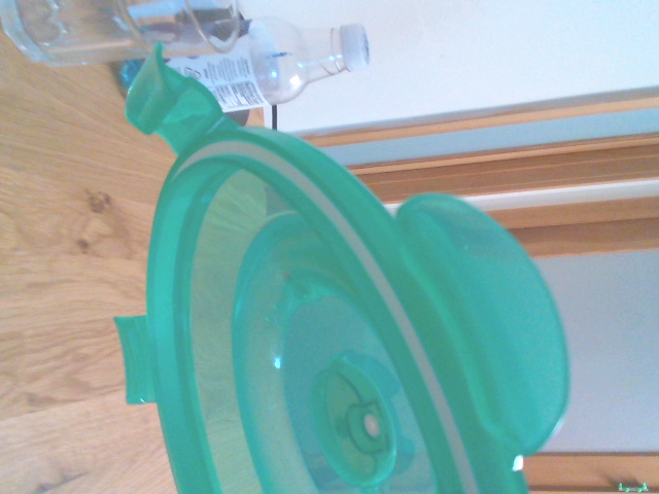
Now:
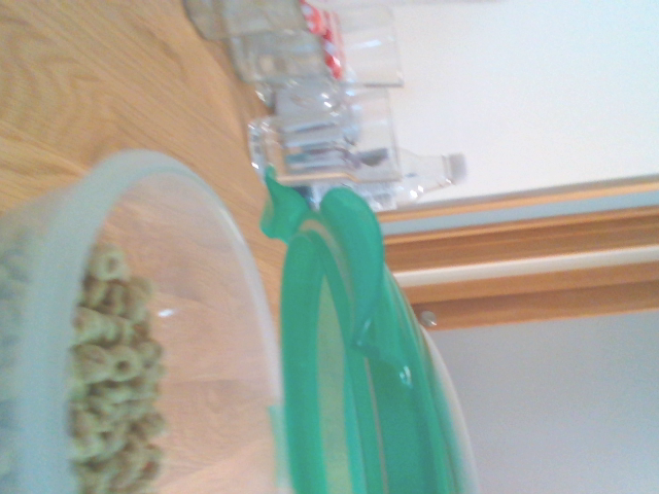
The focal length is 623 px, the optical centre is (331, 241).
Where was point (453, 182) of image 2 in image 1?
[346, 66]
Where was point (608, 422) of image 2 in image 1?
[646, 370]
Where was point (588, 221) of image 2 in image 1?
[634, 141]
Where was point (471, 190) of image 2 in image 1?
[463, 98]
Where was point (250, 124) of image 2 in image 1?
out of view
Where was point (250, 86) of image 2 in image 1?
out of view
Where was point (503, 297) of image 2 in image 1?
[532, 229]
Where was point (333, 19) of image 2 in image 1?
out of view
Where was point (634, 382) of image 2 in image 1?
out of view
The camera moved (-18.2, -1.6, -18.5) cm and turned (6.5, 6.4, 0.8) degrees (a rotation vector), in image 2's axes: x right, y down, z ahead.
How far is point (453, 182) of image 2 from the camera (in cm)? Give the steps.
In image 1: (346, 66)
Lens distortion: small
Without the rotation = (346, 66) rotated by (-6.5, -6.4, -0.8) degrees = (275, 140)
Shift in x = 275 - 453 = -178 px
Pixels from centre = 275 - 331 = -56 px
Depth = (focal length * move right - pixels from centre * move ahead) / shift = (623 * (-18.2) - (-56) * (-18.5)) / (-178) = (-11338.6 - 1036) / (-178) = -12374.6 / (-178) = 69.5 cm
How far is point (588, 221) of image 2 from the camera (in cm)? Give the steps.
In image 1: (634, 141)
Lens distortion: small
Without the rotation = (634, 141) rotated by (-6.5, -6.4, -0.8) degrees = (548, 212)
Shift in x = 548 - 588 = -40 px
Pixels from centre = 548 - 331 = 217 px
Depth = (focal length * move right - pixels from centre * move ahead) / shift = (623 * (-18.2) - 217 * (-18.5)) / (-40) = (-11338.6 - (-4014.5)) / (-40) = -7324.1 / (-40) = 183.1 cm
